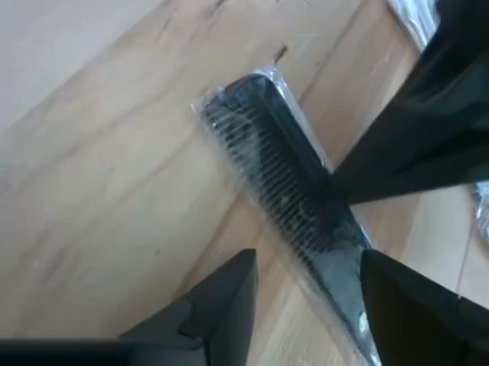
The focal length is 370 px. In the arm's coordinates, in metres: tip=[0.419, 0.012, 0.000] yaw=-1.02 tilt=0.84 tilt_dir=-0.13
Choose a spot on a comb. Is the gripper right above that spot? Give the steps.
Comb: pixel (279, 193)
Spot straight below the gripper: (286, 269)
Offset right in the picture: about -0.005 m
Offset up in the picture: about 0.025 m
Picture right, in the arm's axes = (cos(yaw), sin(yaw)) = (cos(-1.02), sin(-1.02)) = (0.523, -0.852)
Picture up, in the arm's axes = (-sin(yaw), cos(yaw)) = (0.852, 0.523)
Move = offset right * picture right + offset up * picture up = -0.005 * (0.523, -0.852) + 0.025 * (0.852, 0.523) = (0.019, 0.017) m
New position = tip + move = (0.419, 0.012) + (0.019, 0.017) = (0.438, 0.029) m
Length of the move = sqrt(0.019^2 + 0.017^2) = 0.025 m
Lined up (within 0.02 m)? 0.025 >= 0.02, so no
